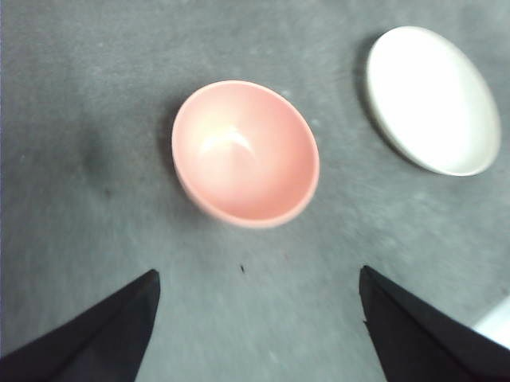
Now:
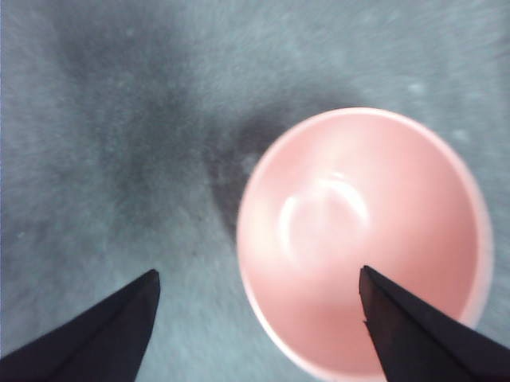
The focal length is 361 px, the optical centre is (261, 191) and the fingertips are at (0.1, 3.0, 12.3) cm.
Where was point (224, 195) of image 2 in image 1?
[162, 144]
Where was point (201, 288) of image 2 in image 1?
[147, 201]
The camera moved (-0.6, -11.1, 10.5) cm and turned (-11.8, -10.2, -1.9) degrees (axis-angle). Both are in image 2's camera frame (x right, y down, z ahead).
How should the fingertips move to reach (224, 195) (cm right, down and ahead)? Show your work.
Match in image 1: (162, 144)
Lens distortion: small
Corrected for the turn = (162, 144) rotated by (11.8, 10.2, 1.9) degrees = (228, 66)
Disparity in y = 66 - 195 = -129 px
Pixels from centre = 66 - 191 = -125 px
Depth = (focal length × move down - pixels from centre × move ahead) / disparity = (361 × (-11.1) - (-125) × 10.5) / (-129) = (-4007.1 - (-1312.5)) / (-129) = -2694.6 / (-129) = 20.9 cm
Right of the camera = (x - centre x) × depth / focal length = (224 - 261) × 20.9 / 361 = -2.1 cm
Down from the camera = (y - centre y) × depth / focal length = (195 - 191) × 20.9 / 361 = 0.2 cm
Offset = (right, down, depth) - fingertips = (-2.1, 0.2, 20.9) - (0.1, 3.0, 12.3) = (-2.2, -2.8, 8.6) cm
Would closing now pinch that exact spot? no
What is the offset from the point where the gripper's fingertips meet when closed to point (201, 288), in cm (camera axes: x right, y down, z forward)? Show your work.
Match in image 1: (147, 201)
Lens distortion: small
Corrected for the turn = (147, 201) rotated by (11.8, 10.2, 1.9) degrees = (214, 124)
Disparity in y = 124 - 288 = -164 px
Pixels from centre = 124 - 191 = -67 px
Depth = (focal length × move down - pixels from centre × move ahead) / disparity = (361 × (-11.1) - (-67) × 10.5) / (-164) = (-4007.1 - (-703.5)) / (-164) = -3303.6 / (-164) = 20.1 cm
Right of the camera = (x - centre x) × depth / focal length = (201 - 261) × 20.1 / 361 = -3.3 cm
Down from the camera = (y - centre y) × depth / focal length = (288 - 191) × 20.1 / 361 = 5.4 cm
Offset = (right, down, depth) - fingertips = (-3.3, 5.4, 20.1) - (0.1, 3.0, 12.3) = (-3.4, 2.4, 7.8) cm
Would closing now pinch that exact spot? no
